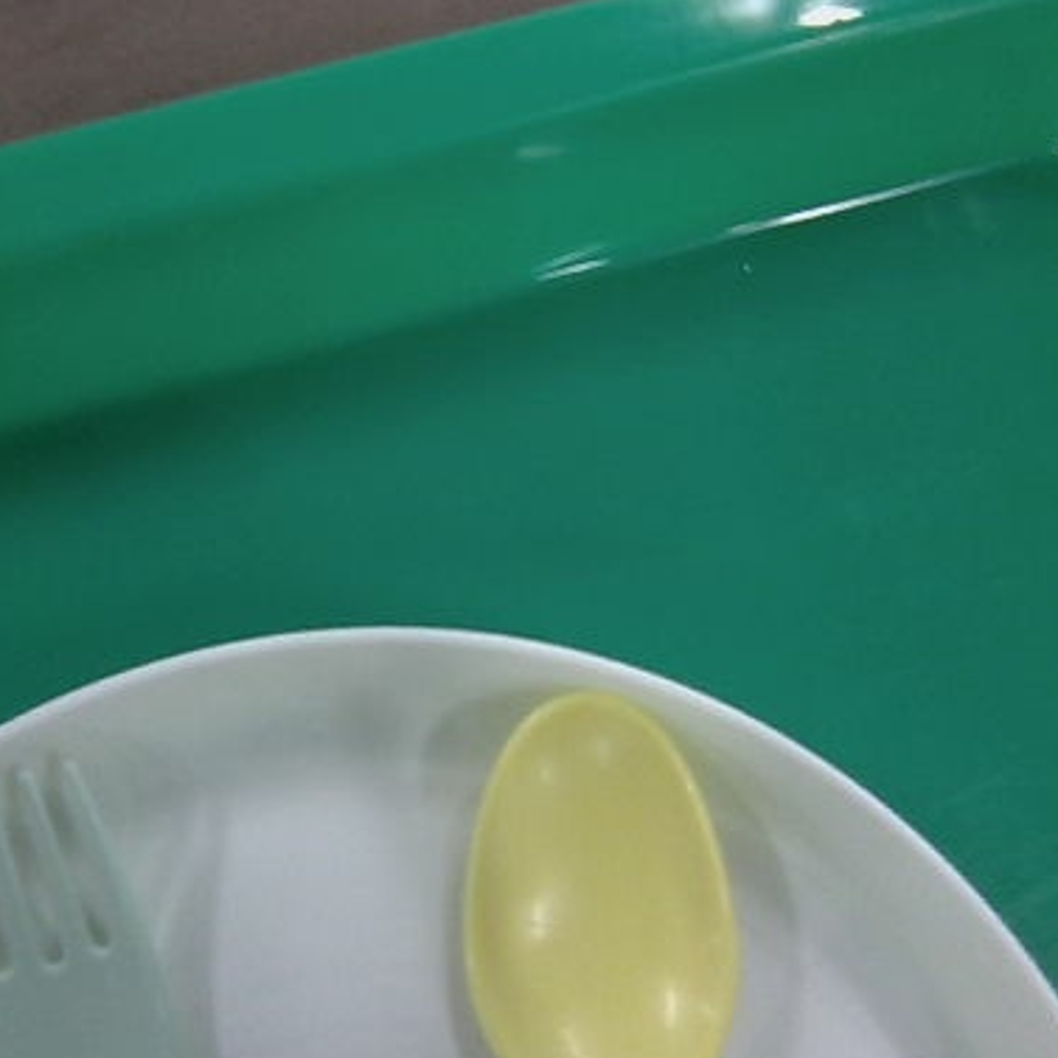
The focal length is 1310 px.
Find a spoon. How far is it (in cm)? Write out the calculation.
Position in the image: (596, 899)
Edge pixels: (467, 963), (736, 963)
Apparent size = 736 − 467 = 269 px
Actual size ≈ 3.3 cm
Distance from the camera = focal length × actual size ÷ apparent size = 1310 × 3.3 ÷ 269 = 16.1 cm
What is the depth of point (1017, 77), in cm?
17.2
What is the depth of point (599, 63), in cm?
15.4
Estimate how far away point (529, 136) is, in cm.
15.4
